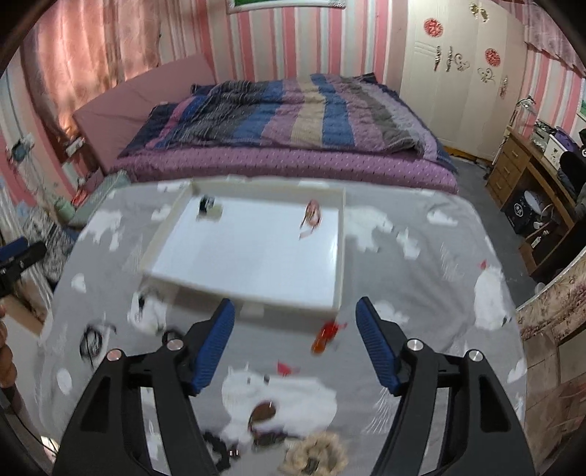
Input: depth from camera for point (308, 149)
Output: Roughly 41.6in.
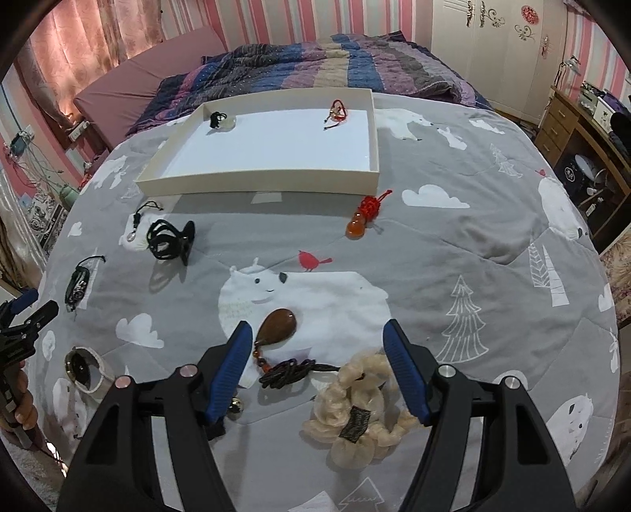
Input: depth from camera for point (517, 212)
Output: Roughly 8.8in.
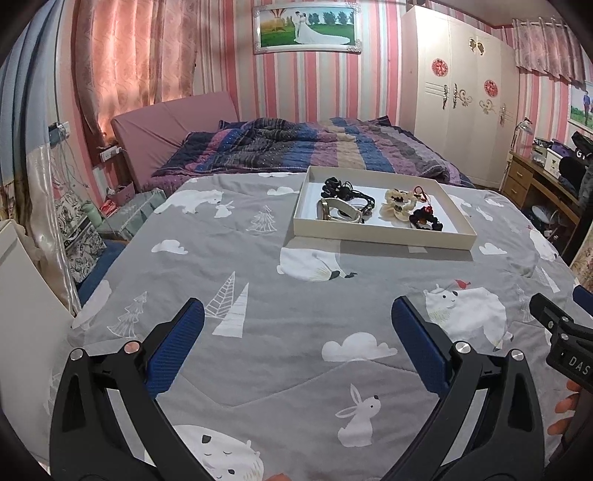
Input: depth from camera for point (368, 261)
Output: Roughly 12.7in.
